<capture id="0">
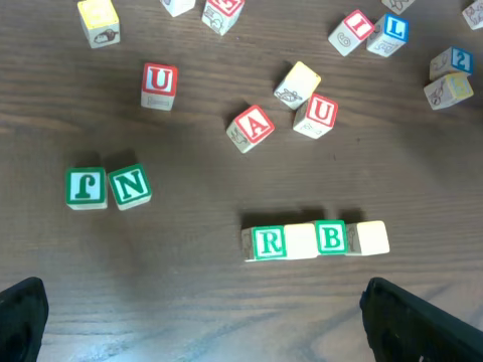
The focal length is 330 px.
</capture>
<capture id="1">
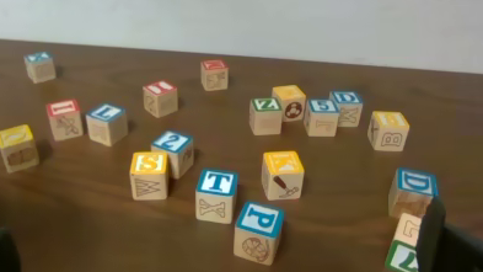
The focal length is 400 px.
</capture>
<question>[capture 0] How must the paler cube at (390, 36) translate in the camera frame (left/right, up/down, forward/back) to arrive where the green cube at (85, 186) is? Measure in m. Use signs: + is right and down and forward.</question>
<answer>(-0.304, +0.167, -0.102)</answer>
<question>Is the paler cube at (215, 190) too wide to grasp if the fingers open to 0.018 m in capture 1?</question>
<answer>Yes.</answer>
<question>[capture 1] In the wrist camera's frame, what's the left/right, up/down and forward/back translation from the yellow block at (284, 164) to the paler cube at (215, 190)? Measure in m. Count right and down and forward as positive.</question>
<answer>(-0.060, +0.017, -0.033)</answer>
